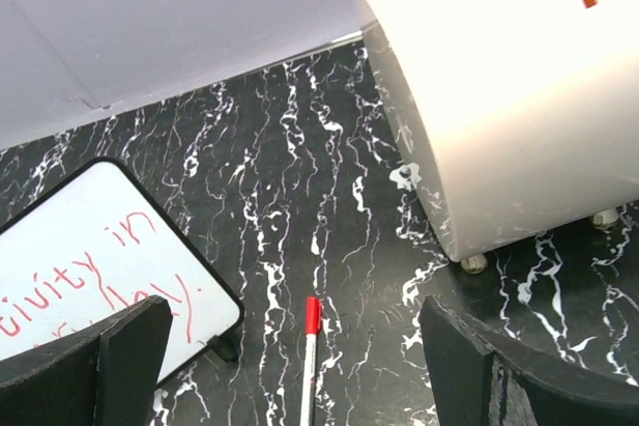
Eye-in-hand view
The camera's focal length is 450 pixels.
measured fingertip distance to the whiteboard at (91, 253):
33.0 centimeters
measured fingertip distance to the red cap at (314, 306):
32.7 centimeters
